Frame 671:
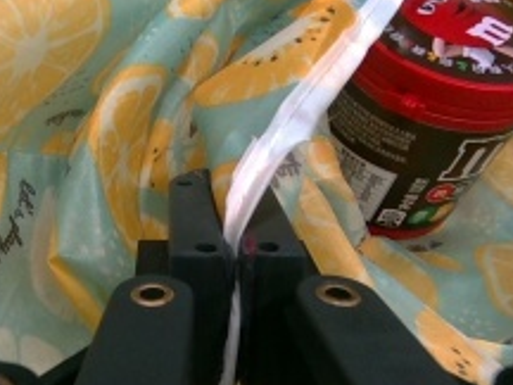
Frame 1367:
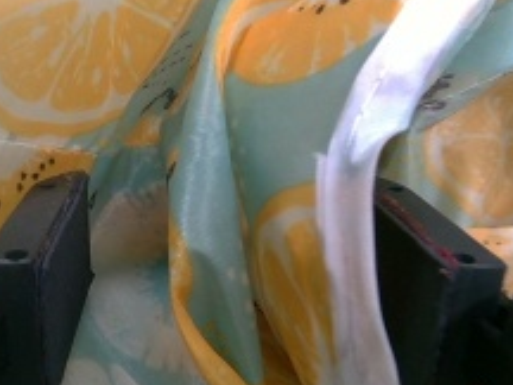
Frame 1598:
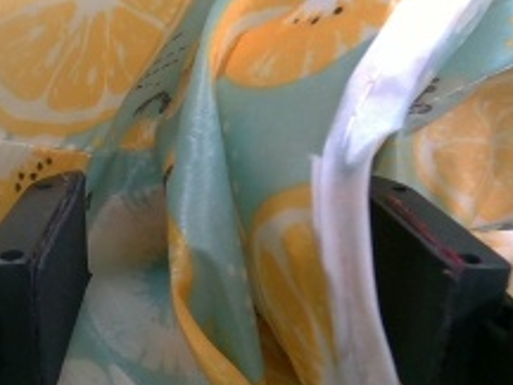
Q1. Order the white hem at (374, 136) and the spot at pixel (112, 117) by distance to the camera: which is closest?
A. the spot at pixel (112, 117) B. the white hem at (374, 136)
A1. B.

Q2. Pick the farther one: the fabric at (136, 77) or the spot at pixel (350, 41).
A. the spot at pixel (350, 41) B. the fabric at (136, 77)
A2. B.

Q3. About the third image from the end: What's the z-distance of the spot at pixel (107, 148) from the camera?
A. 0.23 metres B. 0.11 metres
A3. B.

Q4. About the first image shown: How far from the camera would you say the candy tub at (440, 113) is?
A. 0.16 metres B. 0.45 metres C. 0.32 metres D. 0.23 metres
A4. A.

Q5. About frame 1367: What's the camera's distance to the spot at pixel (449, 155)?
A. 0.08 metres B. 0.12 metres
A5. B.

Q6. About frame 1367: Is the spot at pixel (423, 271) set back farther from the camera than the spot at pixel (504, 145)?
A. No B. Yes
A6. A.

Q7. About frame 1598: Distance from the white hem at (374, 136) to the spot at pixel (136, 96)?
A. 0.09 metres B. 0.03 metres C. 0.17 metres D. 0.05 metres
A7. D.

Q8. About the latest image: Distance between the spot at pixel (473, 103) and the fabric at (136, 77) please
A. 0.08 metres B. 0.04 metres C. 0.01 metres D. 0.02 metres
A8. A.

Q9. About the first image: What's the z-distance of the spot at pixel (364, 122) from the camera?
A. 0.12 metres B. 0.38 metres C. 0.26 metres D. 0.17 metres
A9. D.

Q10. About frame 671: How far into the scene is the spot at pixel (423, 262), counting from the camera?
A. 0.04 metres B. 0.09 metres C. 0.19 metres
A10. C.

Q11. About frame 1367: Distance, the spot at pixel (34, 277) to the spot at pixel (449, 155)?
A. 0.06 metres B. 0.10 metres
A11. B.

